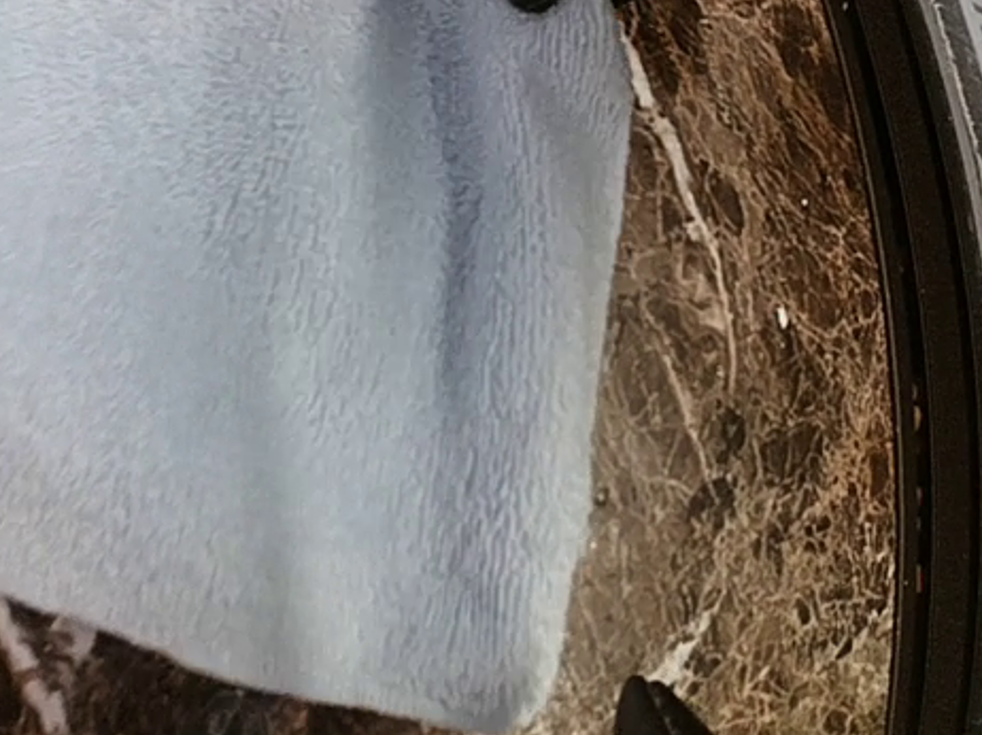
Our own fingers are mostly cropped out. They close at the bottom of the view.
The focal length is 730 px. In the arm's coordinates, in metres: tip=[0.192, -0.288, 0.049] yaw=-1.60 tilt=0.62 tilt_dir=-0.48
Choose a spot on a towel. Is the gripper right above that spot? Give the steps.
Towel: pixel (192, 207)
Going straight down, the gripper lands at: (393, 666)
Offset right in the image ≈ -0.034 m
Offset up in the image ≈ 0.082 m
Image right, in the arm's axes = (cos(yaw), sin(yaw)) = (cos(-1.60), sin(-1.60)) = (-0.029, -1.000)
Image up, in the arm's axes = (-sin(yaw), cos(yaw)) = (1.000, -0.029)
Move = offset right · image right + offset up · image up = -0.034 · (-0.029, -1.000) + 0.082 · (1.000, -0.029) = (0.083, 0.032) m
New position = tip + move = (0.192, -0.288) + (0.083, 0.032) = (0.275, -0.256) m
Distance to move = √(0.083² + 0.032²) = 0.089 m
Lined up (within 0.02 m)? 0.089 ≥ 0.02, so no
